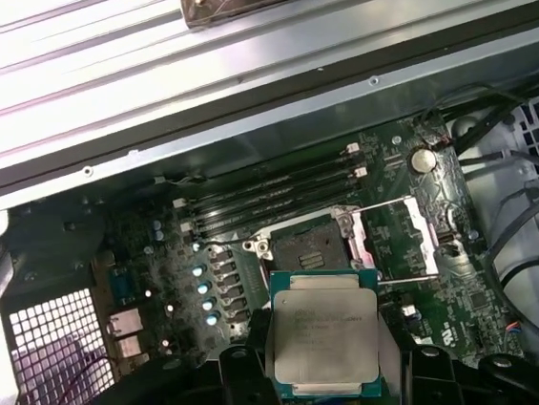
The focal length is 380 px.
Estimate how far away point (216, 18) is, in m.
0.350
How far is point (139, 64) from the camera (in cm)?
35.7
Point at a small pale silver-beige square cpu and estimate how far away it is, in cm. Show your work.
Pixel: (325, 328)
Edge pixels: (324, 289), (326, 383)
Size in pixels = √((326 − 324)² + (383 − 289)²) = 94 px
Actual size ≈ 3.8 cm
Depth = focal length × actual size ÷ size in pixels = 380 × 3.8 ÷ 94 = 15.4 cm
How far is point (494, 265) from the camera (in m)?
0.308
